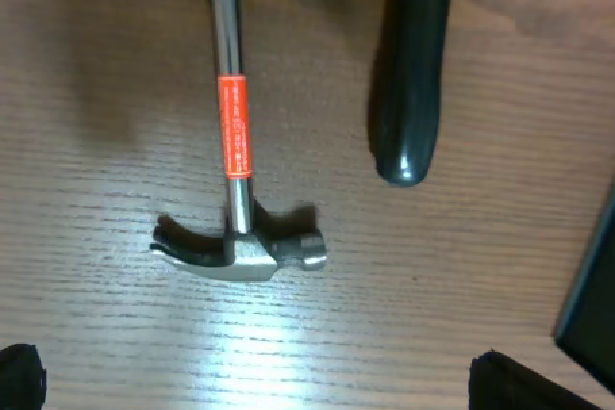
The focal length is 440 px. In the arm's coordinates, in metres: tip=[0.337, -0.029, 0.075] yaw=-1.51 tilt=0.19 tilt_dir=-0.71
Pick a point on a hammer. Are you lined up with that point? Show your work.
Hammer: at (245, 261)
Going straight down, the gripper lands at: (230, 246)
Error right in the image ≈ 0.006 m
Error up in the image ≈ -0.006 m
Image right, in the arm's axes = (cos(yaw), sin(yaw)) = (cos(-1.51), sin(-1.51)) = (0.061, -0.998)
Image up, in the arm's axes = (-sin(yaw), cos(yaw)) = (0.998, 0.061)
Move = error right * image right + error up * image up = 0.006 * (0.061, -0.998) + (-0.006) * (0.998, 0.061) = (-0.006, -0.006) m
Goal = tip + move = (0.337, -0.029) + (-0.006, -0.006) = (0.331, -0.035) m
Length of the move = sqrt((-0.006)^2 + (-0.006)^2) = 0.008 m
Lined up (within 0.02 m)? 0.008 < 0.02, so yes
